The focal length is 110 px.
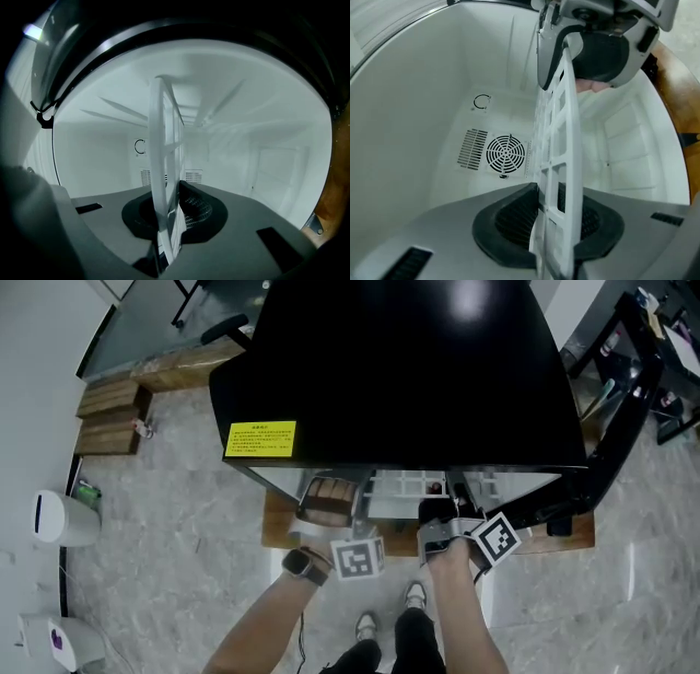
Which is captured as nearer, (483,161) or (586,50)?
(586,50)

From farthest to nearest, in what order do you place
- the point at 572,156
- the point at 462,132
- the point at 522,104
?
the point at 522,104 → the point at 462,132 → the point at 572,156

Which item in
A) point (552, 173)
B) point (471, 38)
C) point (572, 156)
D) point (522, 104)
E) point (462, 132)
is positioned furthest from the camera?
point (522, 104)

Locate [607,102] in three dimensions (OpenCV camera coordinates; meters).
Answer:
(0.227, -0.105, 0.248)

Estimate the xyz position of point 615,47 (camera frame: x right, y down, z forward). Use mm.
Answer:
(68, -73, 53)

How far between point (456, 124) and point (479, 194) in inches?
6.48

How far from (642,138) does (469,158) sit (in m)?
0.371

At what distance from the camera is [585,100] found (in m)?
0.284

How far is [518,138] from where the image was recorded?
271mm

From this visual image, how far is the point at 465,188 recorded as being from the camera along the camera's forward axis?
0.222 meters

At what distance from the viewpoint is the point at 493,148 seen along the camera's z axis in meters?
0.256

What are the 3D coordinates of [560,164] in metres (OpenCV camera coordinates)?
(0.027, 0.020, 0.086)

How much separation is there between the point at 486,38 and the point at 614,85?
24.2 centimetres

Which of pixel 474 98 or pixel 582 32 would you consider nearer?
pixel 582 32

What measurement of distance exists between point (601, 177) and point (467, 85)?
0.436 meters

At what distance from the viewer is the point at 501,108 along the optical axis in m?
0.290

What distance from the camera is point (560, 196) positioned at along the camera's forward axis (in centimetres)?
9.3

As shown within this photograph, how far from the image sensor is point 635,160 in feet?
0.540

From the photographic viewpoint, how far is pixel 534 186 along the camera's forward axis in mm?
105

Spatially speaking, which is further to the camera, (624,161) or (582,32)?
(624,161)

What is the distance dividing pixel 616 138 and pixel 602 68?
0.230 metres

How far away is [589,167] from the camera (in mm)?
265

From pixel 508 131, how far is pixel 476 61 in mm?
185
